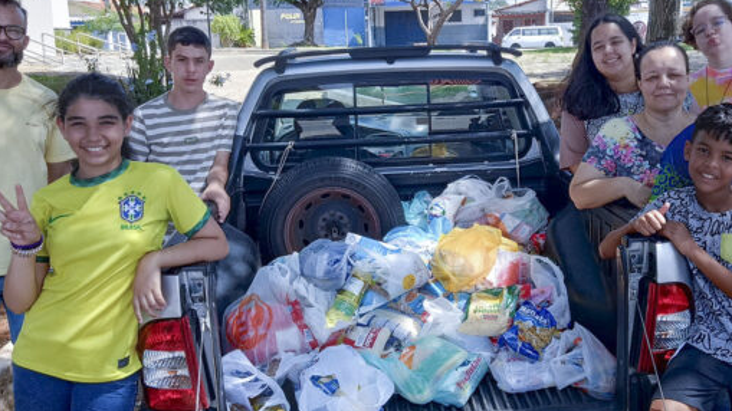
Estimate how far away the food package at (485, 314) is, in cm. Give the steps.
Opposite edges: (458, 330), (517, 286)
Actual span ≈ 28.9 cm
Span in pixels = √((517 − 458)² + (330 − 286)²) = 74 px
Focal length ≈ 750 px
Depth = focal length × actual span / span in pixels = 750 × 28.9 / 74 = 292.9 cm
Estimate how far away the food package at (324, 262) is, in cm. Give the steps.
Opposite edges: (325, 239), (326, 291)
Actual span ≈ 21.8 cm
Span in pixels = √((326 − 325)² + (291 − 239)²) = 52 px
Depth = focal length × actual span / span in pixels = 750 × 21.8 / 52 = 314.4 cm
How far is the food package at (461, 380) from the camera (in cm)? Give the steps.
Opposite edges: (479, 353), (444, 406)
Actual span ≈ 22.5 cm
Span in pixels = √((479 − 444)² + (406 − 353)²) = 64 px
Depth = focal length × actual span / span in pixels = 750 × 22.5 / 64 = 263.7 cm
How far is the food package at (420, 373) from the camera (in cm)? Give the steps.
Opposite edges: (362, 351), (428, 403)
Actual span ≈ 30.1 cm
Span in pixels = √((428 − 362)² + (403 − 351)²) = 84 px
Depth = focal length × actual span / span in pixels = 750 × 30.1 / 84 = 268.8 cm
